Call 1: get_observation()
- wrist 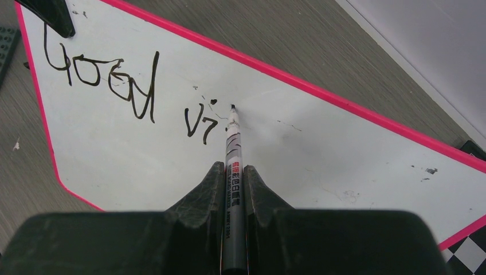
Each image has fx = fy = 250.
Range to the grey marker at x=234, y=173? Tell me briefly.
The depth is 12.7 cm.

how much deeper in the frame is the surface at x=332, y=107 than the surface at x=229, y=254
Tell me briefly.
That's about 8.5 cm.

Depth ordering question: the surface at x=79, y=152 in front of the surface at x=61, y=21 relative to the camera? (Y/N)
N.

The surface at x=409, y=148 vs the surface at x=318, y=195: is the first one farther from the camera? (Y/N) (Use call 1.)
N.

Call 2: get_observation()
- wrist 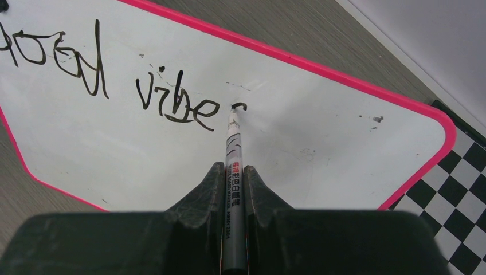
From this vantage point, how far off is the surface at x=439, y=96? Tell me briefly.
Close to 42.8 cm.

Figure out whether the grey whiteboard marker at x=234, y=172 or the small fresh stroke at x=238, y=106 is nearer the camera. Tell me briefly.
The nearer one is the grey whiteboard marker.

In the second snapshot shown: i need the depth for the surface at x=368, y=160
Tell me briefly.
Roughly 18.8 cm from the viewpoint.

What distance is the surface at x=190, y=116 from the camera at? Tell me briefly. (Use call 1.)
It's about 21.5 cm away.

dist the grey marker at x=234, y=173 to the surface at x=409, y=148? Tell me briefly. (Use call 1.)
About 12.1 cm.

